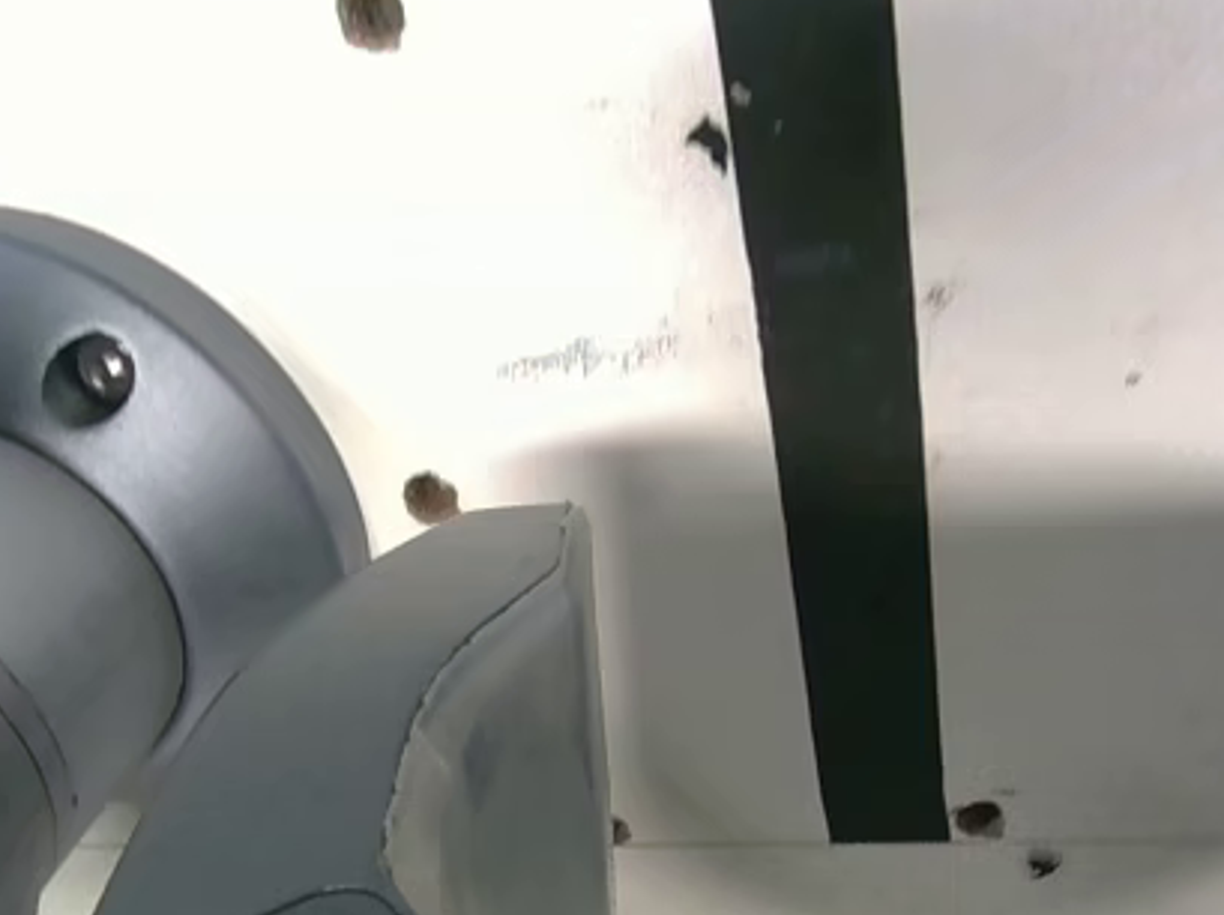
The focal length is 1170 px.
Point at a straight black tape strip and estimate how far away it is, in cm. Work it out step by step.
Location: (833, 354)
Edge pixels: (764, 379), (916, 363)
Apparent size = sqrt((916 - 764)^2 + (379 - 363)^2) = 153 px
True size ≈ 2.0 cm
Depth = focal length * true size / apparent size = 1170 * 2.0 / 153 = 15.3 cm
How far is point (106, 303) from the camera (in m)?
0.16
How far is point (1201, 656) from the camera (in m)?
0.17
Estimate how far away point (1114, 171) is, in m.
0.14
